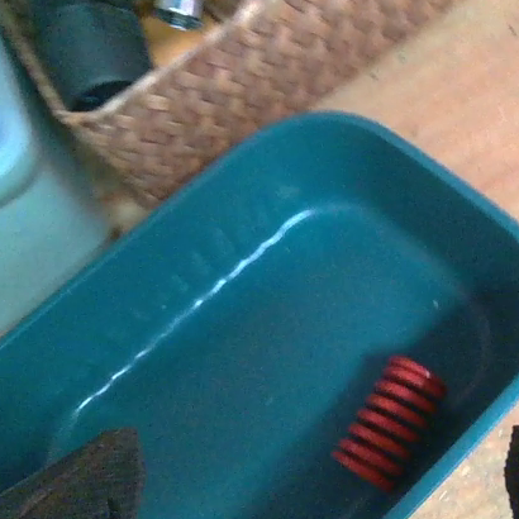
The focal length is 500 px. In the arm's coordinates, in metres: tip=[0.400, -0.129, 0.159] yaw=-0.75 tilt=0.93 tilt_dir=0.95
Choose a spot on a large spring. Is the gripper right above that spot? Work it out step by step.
Large spring: at (393, 420)
Going straight down, the gripper lands at: (377, 488)
Gap right in the picture ≈ 0.009 m
Gap up in the picture ≈ 0.027 m
Picture right, in the arm's axes = (cos(yaw), sin(yaw)) = (cos(-0.75), sin(-0.75)) = (0.732, -0.682)
Picture up, in the arm's axes = (-sin(yaw), cos(yaw)) = (0.682, 0.732)
Move = gap right × picture right + gap up × picture up = 0.009 × (0.732, -0.682) + 0.027 × (0.682, 0.732) = (0.025, 0.014) m
Goal = tip + move = (0.400, -0.129) + (0.025, 0.014) = (0.425, -0.115) m
Distance to move = √(0.025² + 0.014²) = 0.029 m
Lined up (within 0.02 m)? 0.029 ≥ 0.02, so no
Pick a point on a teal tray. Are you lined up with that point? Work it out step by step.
Teal tray: at (236, 329)
Going straight down, the gripper lands at: (377, 488)
Gap right in the picture ≈ -0.072 m
Gap up in the picture ≈ 0.080 m
Picture right, in the arm's axes = (cos(yaw), sin(yaw)) = (cos(-0.75), sin(-0.75)) = (0.732, -0.682)
Picture up, in the arm's axes = (-sin(yaw), cos(yaw)) = (0.682, 0.732)
Move = gap right × picture right + gap up × picture up = -0.072 × (0.732, -0.682) + 0.080 × (0.682, 0.732) = (0.002, 0.108) m
Goal = tip + move = (0.400, -0.129) + (0.002, 0.108) = (0.402, -0.021) m
Distance to move = √(0.002² + 0.108²) = 0.108 m
Lined up (within 0.02 m)? 0.108 ≥ 0.02, so no
